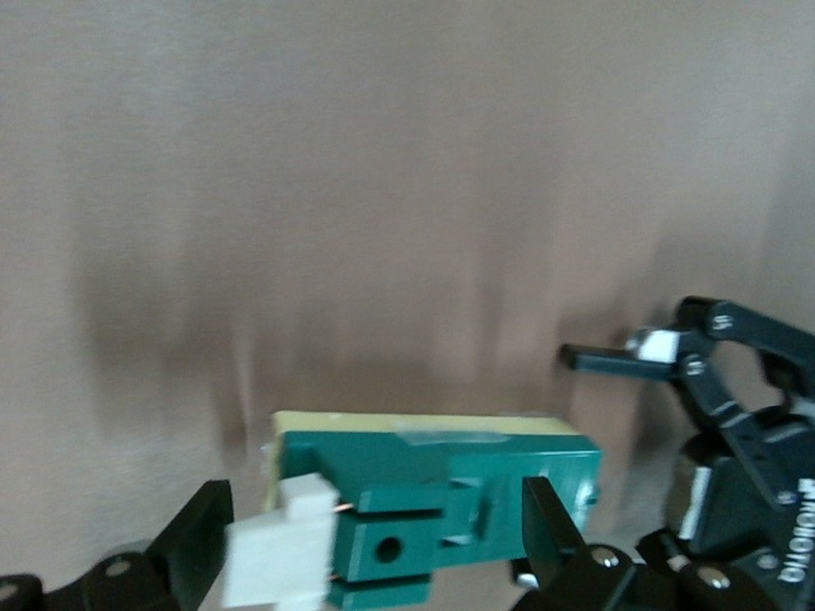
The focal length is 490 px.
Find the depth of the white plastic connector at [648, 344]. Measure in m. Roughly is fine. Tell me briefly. About 0.19 meters from the camera.
